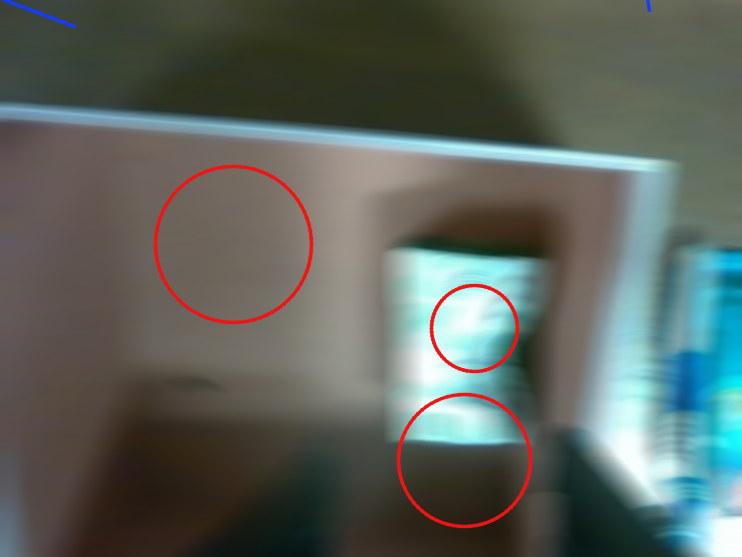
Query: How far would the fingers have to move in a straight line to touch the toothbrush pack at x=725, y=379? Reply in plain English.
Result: Something like 0.191 m.
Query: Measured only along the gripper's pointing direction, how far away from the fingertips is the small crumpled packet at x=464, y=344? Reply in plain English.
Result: The small crumpled packet at x=464, y=344 is 0.105 m ahead.
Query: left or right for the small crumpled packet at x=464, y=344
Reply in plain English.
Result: The answer is right.
